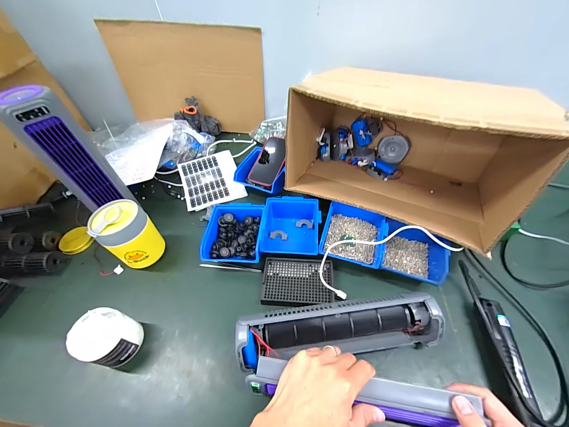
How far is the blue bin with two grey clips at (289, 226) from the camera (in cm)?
52.5
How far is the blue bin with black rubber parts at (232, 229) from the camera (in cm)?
52.0
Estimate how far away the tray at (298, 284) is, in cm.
46.4
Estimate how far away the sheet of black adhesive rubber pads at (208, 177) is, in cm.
68.1
